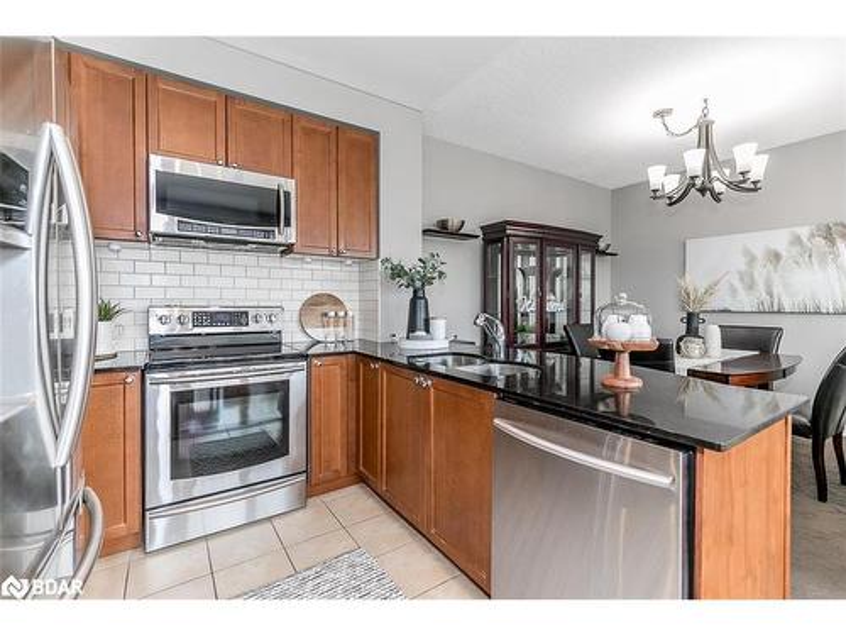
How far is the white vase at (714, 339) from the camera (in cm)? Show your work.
Edges: (711, 324), (714, 357)
Real size ≈ 24.0 cm
Apparent size = √((714 - 711)² + (357 - 324)²) = 33 px
Focal length ≈ 400 px
Distance from the camera = focal length · real size / apparent size = 400 · 24.0 / 33 = 290.9 cm
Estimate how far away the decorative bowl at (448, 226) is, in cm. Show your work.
Edges: (435, 223), (464, 227)
Real size ≈ 26.2 cm
Apparent size = √((464 - 435)² + (227 - 223)²) = 29 px
Distance from the camera = focal length · real size / apparent size = 400 · 26.2 / 29 = 361.4 cm
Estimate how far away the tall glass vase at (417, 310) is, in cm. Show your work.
Edges: (418, 288), (417, 337)
Real size ≈ 34.4 cm
Apparent size = √((418 - 417)² + (337 - 288)²) = 49 px
Distance from the camera = focal length · real size / apparent size = 400 · 34.4 / 49 = 280.8 cm
